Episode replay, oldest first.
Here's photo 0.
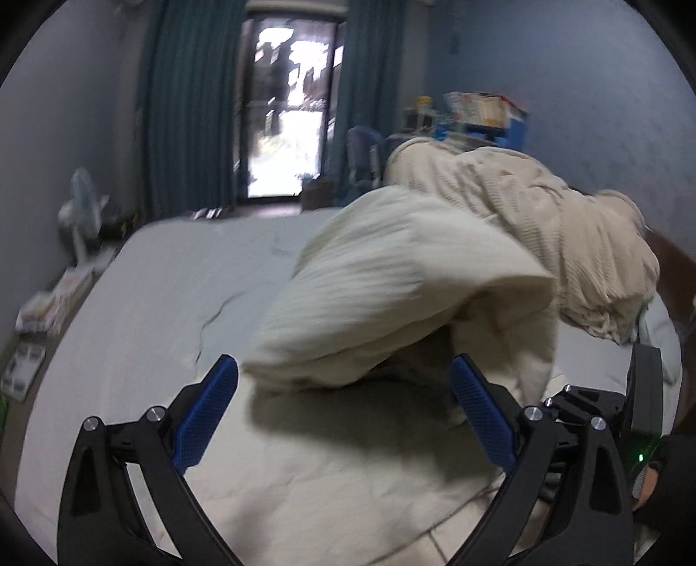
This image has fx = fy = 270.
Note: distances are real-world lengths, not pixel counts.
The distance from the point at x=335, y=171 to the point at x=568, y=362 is 2.19m.
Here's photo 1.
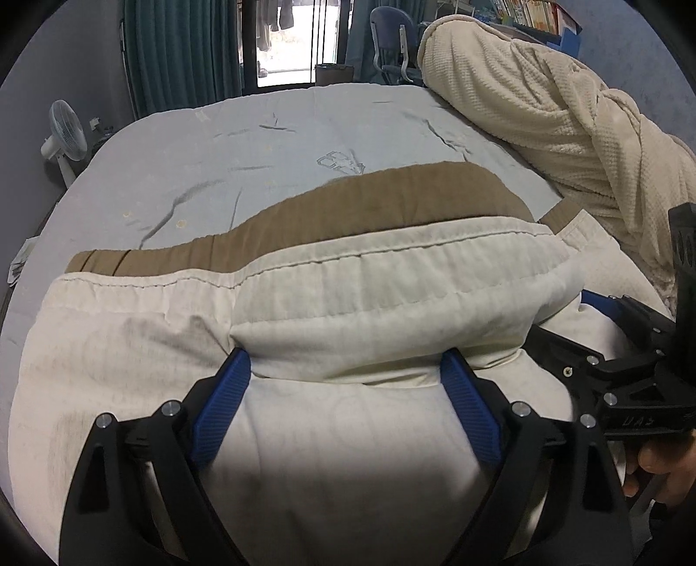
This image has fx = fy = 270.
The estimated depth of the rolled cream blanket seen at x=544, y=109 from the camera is 0.36m.
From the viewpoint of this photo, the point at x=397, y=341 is 0.10m away.
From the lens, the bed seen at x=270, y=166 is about 0.35m away.
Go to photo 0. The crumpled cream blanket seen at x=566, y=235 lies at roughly 0.55m from the camera.
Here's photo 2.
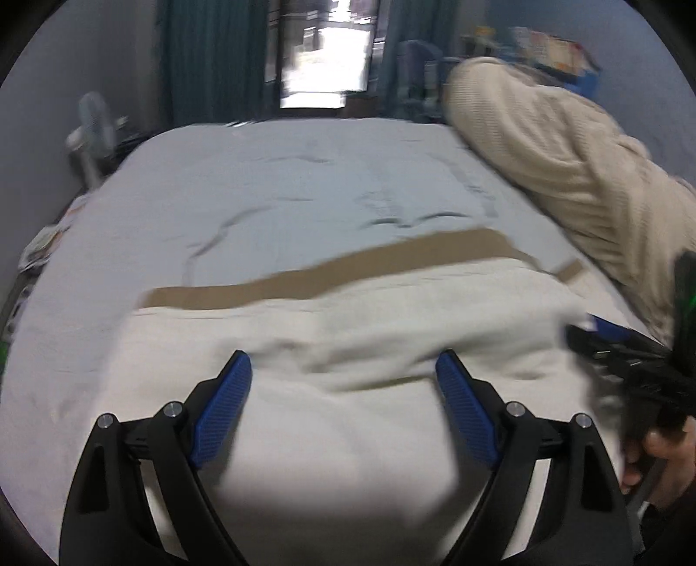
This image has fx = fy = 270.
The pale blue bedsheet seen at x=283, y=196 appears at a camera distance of 0.40m.
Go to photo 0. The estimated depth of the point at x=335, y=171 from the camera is 2.18m.
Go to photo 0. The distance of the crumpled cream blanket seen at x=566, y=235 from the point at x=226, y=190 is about 2.36m.
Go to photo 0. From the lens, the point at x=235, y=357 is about 0.38m away.
